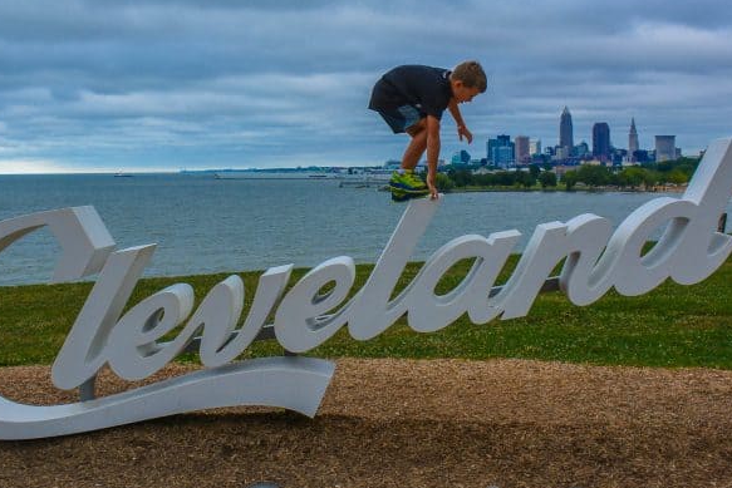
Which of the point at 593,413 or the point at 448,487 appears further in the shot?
the point at 593,413

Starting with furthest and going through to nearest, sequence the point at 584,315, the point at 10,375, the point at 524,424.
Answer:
1. the point at 584,315
2. the point at 10,375
3. the point at 524,424

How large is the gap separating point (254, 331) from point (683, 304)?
12.4 metres

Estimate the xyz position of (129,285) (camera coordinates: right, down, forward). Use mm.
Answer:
(-2205, 387, 9048)

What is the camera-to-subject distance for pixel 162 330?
8.90 meters

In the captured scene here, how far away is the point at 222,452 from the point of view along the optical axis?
8840 mm

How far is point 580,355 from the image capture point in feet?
46.7

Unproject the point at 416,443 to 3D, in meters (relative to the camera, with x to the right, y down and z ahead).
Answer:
(0.46, 1.85, 9.08)

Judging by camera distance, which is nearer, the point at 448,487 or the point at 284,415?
the point at 448,487

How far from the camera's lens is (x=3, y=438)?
358 inches

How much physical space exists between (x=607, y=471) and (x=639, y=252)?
194cm

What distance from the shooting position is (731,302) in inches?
750

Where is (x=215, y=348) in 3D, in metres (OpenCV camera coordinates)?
(-1.38, 0.96, 8.92)

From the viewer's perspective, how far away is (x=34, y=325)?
1847 centimetres

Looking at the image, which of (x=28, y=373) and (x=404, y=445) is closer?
(x=404, y=445)

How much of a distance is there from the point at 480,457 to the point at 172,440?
9.31 ft

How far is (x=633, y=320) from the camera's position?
17586 mm

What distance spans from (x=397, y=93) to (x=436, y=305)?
6.57 feet

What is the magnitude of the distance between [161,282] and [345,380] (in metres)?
14.4

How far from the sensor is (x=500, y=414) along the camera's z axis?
33.0 ft

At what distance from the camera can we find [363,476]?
826 cm

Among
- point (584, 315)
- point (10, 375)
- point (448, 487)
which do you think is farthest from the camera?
point (584, 315)

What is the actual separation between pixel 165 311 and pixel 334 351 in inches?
252
